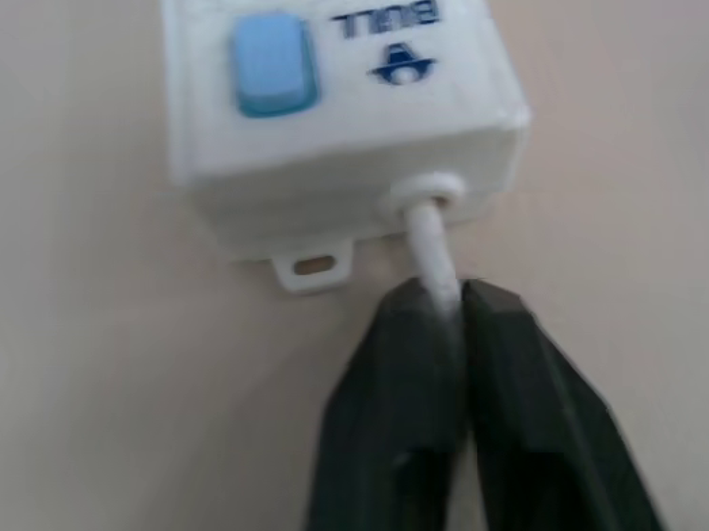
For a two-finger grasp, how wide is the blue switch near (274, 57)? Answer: 1.3 centimeters.
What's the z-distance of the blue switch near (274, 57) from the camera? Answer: 9.0 centimeters.
